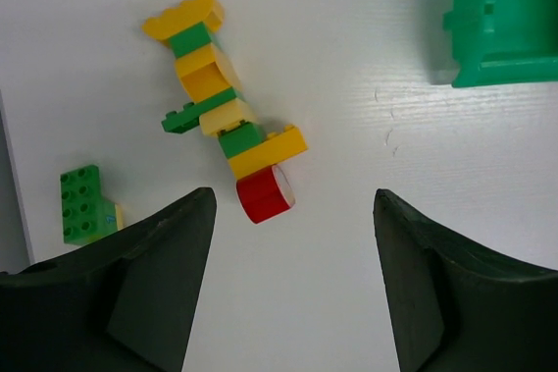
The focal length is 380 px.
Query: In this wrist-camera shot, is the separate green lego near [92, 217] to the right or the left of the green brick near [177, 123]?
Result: left
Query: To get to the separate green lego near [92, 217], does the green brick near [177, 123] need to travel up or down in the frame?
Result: down
